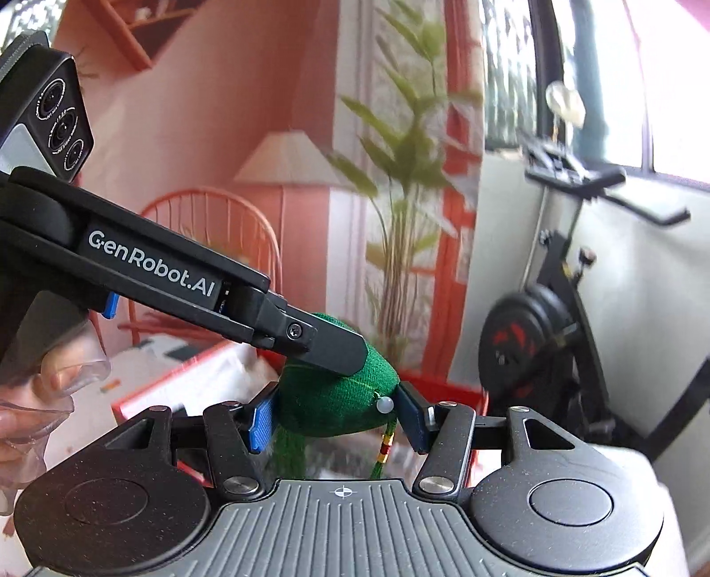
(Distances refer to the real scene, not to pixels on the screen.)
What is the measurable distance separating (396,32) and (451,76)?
18.0 cm

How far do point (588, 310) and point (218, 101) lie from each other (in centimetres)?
132.2

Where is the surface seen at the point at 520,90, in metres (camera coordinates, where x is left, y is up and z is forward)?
(-0.885, 1.072, 1.173)

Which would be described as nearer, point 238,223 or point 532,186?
point 238,223

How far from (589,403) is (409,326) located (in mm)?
519

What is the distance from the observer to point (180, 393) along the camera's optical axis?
33.3 cm

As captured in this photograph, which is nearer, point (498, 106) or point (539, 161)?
point (539, 161)

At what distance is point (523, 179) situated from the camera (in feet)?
3.632

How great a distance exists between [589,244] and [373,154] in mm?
860

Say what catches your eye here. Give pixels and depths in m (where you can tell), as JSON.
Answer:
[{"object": "clear glove", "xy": [44, 391]}, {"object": "red box", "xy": [443, 389], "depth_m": 0.335}]

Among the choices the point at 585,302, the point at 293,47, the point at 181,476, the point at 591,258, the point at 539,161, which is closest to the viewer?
the point at 181,476

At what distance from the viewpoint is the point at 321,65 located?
2.047ft

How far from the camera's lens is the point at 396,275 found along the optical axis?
2.754ft

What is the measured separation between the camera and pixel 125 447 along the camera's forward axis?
6.8 centimetres

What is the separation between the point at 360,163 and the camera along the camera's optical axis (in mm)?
727

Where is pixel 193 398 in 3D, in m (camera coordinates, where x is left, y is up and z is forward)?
(0.168, -0.102, 0.349)

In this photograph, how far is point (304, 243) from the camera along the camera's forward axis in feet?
2.578

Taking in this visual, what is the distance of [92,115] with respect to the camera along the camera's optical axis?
1.872 feet
